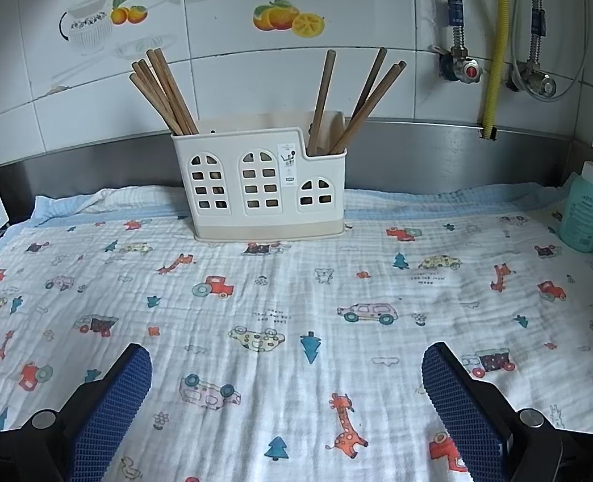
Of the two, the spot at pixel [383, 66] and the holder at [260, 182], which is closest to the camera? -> the holder at [260, 182]
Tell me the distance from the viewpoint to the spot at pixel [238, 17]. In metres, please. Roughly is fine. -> The spot at pixel [238, 17] sits about 0.42 metres away.
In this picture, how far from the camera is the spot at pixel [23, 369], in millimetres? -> 254 millimetres, roughly.
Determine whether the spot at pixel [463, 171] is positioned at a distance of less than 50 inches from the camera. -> yes
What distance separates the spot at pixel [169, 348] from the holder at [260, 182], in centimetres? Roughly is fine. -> roughly 20 centimetres
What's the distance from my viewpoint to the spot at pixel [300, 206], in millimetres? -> Around 406 millimetres.
